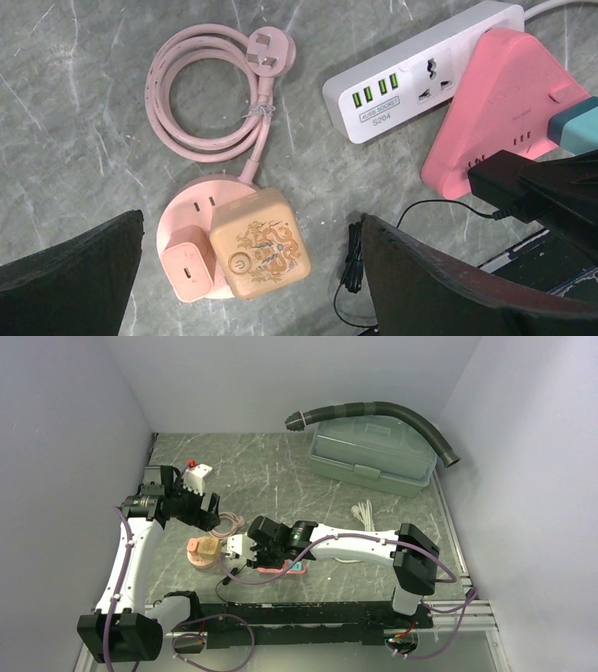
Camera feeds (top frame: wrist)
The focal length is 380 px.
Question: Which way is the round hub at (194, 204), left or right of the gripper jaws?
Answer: Left

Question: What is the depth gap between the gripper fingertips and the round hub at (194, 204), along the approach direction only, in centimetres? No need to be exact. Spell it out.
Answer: Nine centimetres

